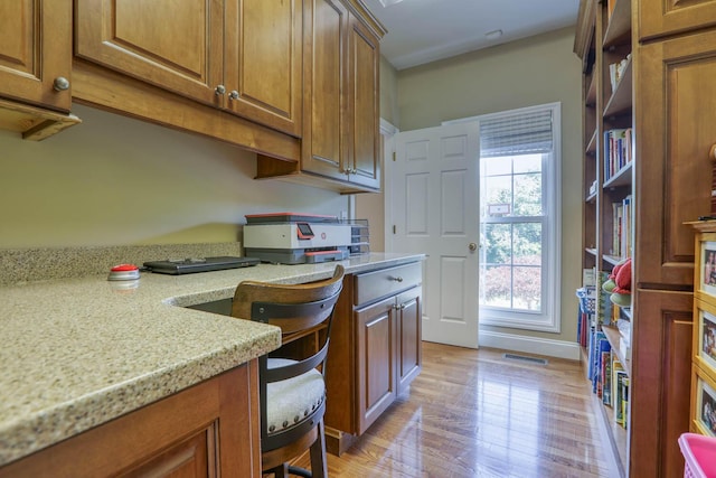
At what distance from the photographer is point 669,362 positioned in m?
1.01

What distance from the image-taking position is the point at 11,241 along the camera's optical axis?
3.26 feet

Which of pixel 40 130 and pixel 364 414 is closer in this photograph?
pixel 40 130

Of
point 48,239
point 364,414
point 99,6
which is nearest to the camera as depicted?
point 99,6

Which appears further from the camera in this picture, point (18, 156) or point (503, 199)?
point (503, 199)

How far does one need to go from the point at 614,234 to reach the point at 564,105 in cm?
144

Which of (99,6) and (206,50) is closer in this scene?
(99,6)

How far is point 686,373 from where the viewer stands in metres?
0.99

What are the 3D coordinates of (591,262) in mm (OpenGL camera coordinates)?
(1729, -174, -2496)

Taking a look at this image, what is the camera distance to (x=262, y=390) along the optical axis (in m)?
0.76

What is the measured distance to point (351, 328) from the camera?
4.84 ft

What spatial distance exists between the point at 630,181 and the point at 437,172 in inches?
63.6

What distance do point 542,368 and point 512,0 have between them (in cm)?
262

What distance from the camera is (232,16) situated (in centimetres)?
121

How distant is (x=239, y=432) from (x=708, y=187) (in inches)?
53.7

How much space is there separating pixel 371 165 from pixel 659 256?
4.97 feet

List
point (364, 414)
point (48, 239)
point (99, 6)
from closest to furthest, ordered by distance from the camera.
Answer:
point (99, 6)
point (48, 239)
point (364, 414)

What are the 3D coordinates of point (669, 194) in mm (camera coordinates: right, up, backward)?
(943, 135, -1020)

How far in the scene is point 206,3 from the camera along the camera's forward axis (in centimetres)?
112

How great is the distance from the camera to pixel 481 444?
1.60m

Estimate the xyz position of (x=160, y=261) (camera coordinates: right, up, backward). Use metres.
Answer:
(-0.73, -0.08, -1.25)

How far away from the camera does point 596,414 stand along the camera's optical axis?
181 centimetres

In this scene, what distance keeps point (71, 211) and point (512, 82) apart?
10.1ft
